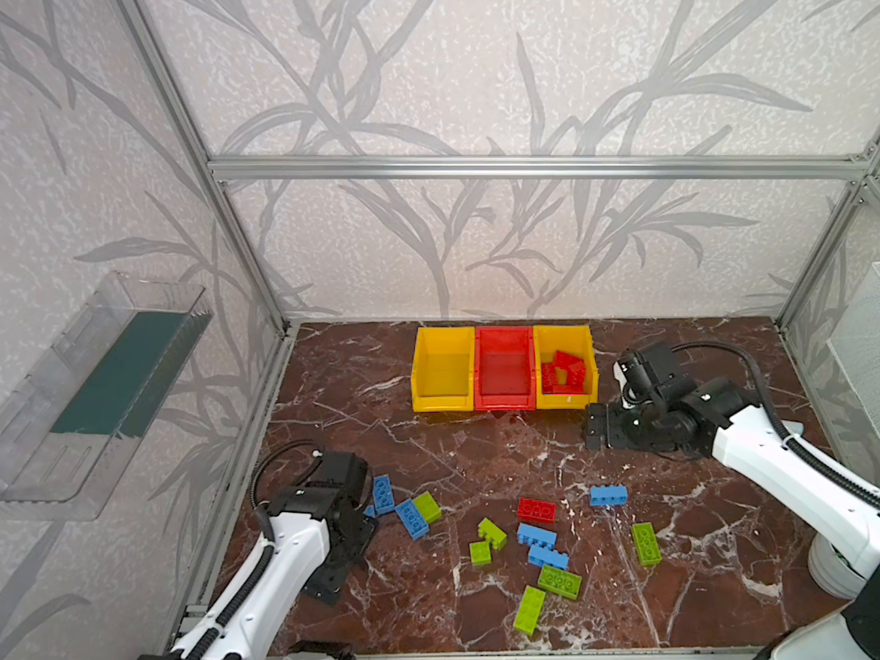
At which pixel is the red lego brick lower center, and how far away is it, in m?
(544, 513), 0.922 m
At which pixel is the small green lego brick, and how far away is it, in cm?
(480, 554), 87.4 cm
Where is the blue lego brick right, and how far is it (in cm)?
(601, 495), 93.2 cm
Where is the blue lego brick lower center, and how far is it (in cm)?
(538, 555), 85.7 cm
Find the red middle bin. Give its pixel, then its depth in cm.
(505, 356), 117.6 cm
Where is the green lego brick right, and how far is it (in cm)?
(649, 550), 87.3 cm
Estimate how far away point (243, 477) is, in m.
1.01
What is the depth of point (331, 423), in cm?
105.6
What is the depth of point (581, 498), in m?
0.95
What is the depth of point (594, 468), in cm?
99.5
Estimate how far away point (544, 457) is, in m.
1.01
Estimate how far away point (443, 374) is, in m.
1.12
